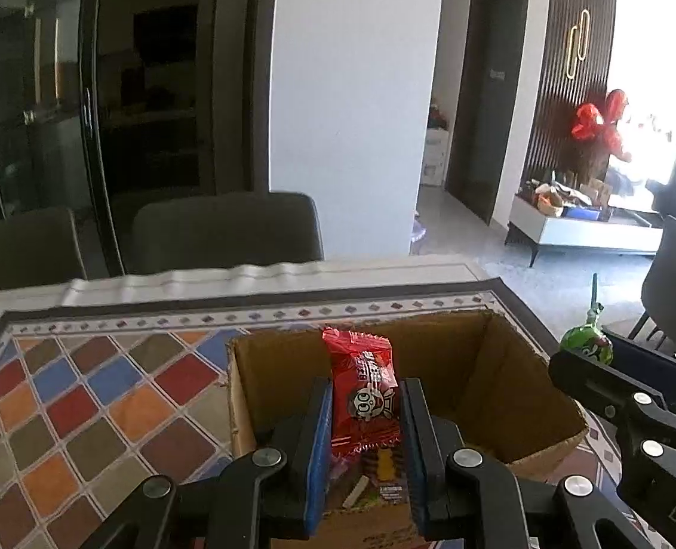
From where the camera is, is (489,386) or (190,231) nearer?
(489,386)

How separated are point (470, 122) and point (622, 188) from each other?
154.8 centimetres

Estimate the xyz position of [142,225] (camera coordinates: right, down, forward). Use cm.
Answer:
(-37.1, -9.6, 62.3)

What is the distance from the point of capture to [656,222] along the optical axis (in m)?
2.33

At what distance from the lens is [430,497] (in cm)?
6.6

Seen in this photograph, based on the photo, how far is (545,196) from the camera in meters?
2.06

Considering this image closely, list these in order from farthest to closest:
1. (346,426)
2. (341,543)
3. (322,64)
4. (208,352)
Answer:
(322,64)
(208,352)
(341,543)
(346,426)

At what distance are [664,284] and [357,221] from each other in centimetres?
127.3

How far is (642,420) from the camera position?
0.253 feet

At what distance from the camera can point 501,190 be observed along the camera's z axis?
2592mm

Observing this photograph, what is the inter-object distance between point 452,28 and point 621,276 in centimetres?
276.7

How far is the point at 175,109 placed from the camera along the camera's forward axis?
283.1 centimetres

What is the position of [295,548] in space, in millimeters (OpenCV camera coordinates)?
(-29, 164, 176)

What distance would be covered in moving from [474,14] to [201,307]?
3.47 metres

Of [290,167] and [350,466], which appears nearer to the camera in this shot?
[350,466]

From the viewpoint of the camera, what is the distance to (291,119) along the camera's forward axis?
1.23 metres

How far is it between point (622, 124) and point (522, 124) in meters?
0.92

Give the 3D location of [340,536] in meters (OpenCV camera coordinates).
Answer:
(-0.002, 0.153, 0.176)

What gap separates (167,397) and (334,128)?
1.13 m

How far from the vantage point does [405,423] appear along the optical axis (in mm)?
96

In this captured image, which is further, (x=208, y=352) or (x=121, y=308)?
(x=121, y=308)

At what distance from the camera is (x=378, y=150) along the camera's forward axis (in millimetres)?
1348

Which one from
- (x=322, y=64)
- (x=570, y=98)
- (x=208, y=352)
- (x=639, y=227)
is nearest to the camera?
(x=208, y=352)
